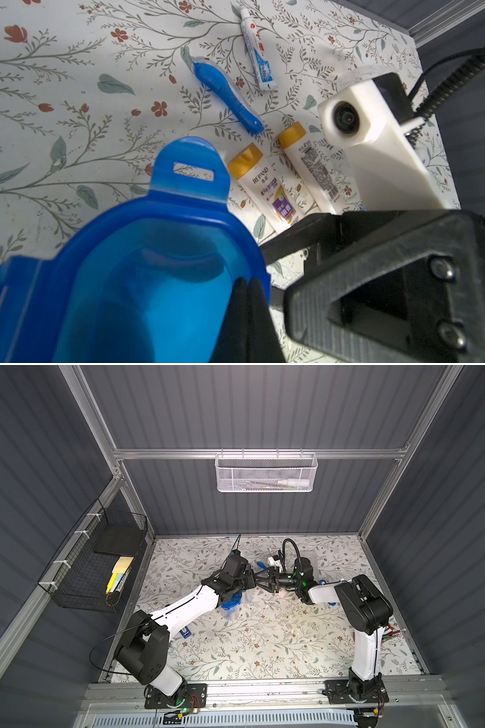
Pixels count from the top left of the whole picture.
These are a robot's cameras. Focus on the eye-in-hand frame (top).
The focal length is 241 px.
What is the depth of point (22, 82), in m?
0.197
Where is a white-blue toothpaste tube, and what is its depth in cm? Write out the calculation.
Location: (258, 50)
Edge pixels: (239, 7), (269, 89)
Size in pixels = √((269 - 239)² + (89 - 7)²) = 87 px
Real size ≈ 10.9 cm
Depth = focal length × real size / size in pixels = 241 × 10.9 / 87 = 30.2 cm
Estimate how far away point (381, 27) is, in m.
0.517
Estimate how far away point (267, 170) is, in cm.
26.2
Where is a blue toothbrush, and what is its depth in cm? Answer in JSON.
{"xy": [226, 95], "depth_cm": 27.4}
